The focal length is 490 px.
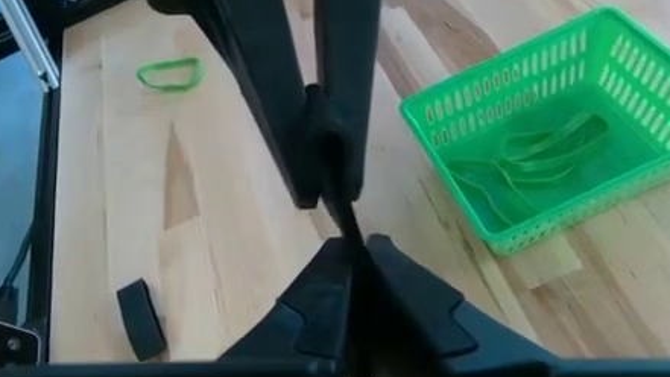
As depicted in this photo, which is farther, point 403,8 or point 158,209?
point 403,8

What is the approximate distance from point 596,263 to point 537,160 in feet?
0.245

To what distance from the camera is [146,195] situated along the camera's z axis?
410 mm

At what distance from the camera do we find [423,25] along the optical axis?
0.430 metres

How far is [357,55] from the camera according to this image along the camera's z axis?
92 millimetres

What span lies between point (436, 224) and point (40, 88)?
1.513 ft

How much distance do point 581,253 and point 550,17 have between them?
0.669 ft

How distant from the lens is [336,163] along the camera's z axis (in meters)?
0.089

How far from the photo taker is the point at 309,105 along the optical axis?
0.090 metres

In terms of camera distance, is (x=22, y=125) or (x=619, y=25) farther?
(x=22, y=125)

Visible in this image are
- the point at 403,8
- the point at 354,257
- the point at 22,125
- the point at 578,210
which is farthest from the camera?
the point at 22,125

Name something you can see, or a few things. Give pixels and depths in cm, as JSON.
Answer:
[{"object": "green basket", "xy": [579, 128], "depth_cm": 33.2}]

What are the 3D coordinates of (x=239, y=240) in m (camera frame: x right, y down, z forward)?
(-0.071, 0.038, 0.363)

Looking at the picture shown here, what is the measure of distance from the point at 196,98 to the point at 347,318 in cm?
42.2

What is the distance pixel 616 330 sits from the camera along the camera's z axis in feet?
0.897

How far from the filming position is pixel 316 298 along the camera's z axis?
0.074 metres

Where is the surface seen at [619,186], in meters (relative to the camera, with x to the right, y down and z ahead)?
(0.147, -0.001, 0.260)

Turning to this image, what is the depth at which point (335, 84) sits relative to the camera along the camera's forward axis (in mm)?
91
